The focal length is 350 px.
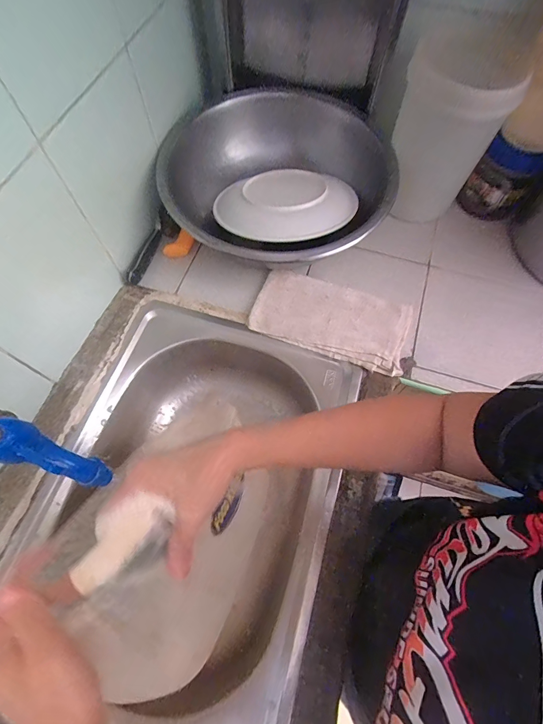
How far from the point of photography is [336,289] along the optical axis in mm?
575

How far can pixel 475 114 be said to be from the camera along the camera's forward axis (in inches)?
18.37

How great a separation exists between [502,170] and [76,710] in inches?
31.52

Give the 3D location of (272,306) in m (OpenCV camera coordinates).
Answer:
(0.002, -0.089, 0.563)

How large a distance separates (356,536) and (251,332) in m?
0.322

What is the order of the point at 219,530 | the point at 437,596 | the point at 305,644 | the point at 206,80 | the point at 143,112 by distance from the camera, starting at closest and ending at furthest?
the point at 437,596
the point at 219,530
the point at 305,644
the point at 143,112
the point at 206,80

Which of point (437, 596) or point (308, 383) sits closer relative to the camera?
point (437, 596)

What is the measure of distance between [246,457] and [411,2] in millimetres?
587

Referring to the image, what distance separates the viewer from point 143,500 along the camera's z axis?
0.278 m

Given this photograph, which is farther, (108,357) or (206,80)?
(206,80)

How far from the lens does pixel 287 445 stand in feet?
1.050

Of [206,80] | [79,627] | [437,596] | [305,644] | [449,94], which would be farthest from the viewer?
[206,80]

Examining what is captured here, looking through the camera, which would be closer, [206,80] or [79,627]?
[79,627]

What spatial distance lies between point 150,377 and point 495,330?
58.0 centimetres

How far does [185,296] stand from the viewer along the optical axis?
576 mm

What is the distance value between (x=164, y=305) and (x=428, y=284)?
44.3cm

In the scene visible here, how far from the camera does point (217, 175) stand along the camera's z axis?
656 mm

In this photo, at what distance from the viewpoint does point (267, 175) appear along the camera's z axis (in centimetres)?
58.0

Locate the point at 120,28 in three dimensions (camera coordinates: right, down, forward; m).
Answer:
(-0.186, -0.411, 0.428)

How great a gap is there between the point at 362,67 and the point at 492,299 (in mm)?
451

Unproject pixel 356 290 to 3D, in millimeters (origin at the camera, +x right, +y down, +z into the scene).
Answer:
(140, -118, 574)

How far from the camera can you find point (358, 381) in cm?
51.8

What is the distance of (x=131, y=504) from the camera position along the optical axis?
0.906 feet
